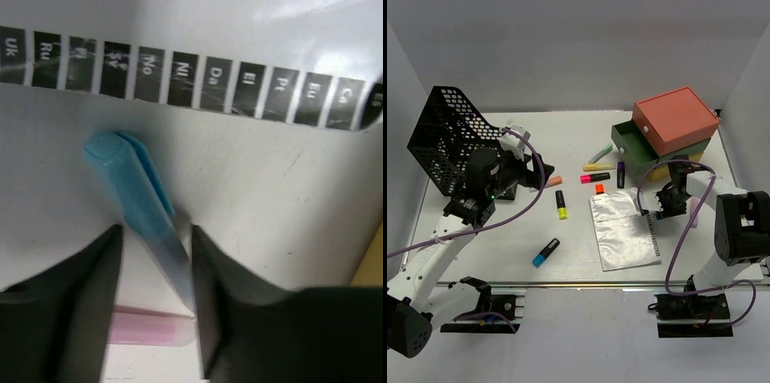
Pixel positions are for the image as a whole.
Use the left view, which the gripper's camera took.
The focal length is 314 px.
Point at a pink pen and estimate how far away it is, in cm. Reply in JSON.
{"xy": [145, 329], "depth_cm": 19.9}
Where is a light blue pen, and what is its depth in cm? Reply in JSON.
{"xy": [141, 203], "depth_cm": 11.1}
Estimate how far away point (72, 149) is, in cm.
11.7
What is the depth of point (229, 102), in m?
0.074
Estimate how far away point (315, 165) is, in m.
0.141
